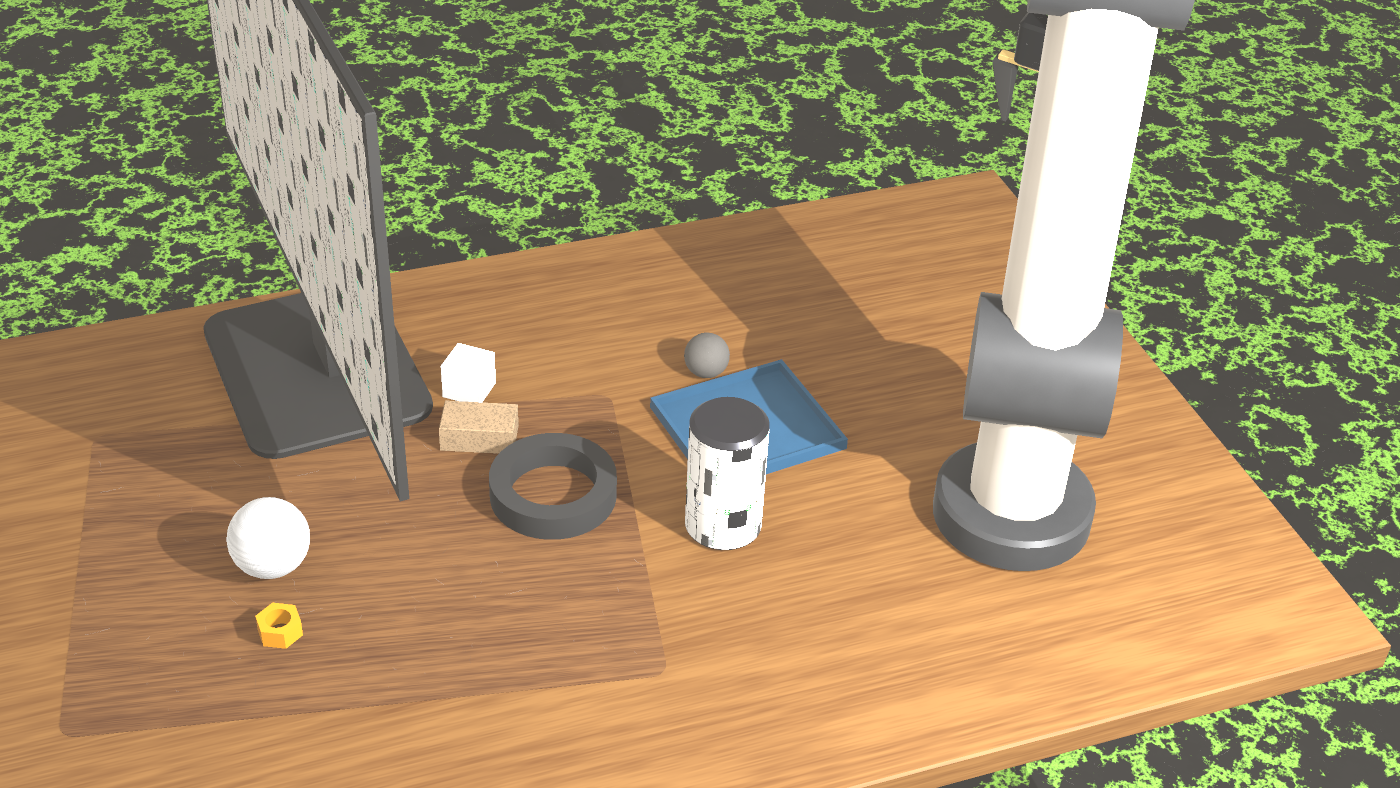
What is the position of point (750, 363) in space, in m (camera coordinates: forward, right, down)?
(1.776, 0.048, -0.029)

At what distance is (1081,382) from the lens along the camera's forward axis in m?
1.46

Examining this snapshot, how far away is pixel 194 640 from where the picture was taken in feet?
4.86

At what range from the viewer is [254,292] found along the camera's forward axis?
312.9 cm

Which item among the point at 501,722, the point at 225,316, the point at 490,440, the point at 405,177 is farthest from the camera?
the point at 405,177

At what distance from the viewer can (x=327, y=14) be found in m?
3.86

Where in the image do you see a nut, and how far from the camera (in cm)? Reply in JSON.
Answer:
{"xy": [275, 618], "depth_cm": 149.4}

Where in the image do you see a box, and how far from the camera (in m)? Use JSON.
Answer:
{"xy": [477, 426], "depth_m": 1.651}

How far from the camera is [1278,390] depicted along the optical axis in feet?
9.95

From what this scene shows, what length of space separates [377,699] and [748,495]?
0.34 meters

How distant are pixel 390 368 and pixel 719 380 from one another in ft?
1.38

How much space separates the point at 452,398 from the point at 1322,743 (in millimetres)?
1374

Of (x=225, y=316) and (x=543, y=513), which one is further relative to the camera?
(x=225, y=316)

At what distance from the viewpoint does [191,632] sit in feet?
4.88

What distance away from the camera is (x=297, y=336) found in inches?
69.51

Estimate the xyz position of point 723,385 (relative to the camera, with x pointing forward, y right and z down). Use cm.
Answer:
(174.3, 2.2, -0.8)

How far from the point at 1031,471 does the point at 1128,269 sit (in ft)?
5.98

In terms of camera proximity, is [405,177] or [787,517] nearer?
[787,517]

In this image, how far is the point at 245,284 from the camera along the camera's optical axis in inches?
123.82
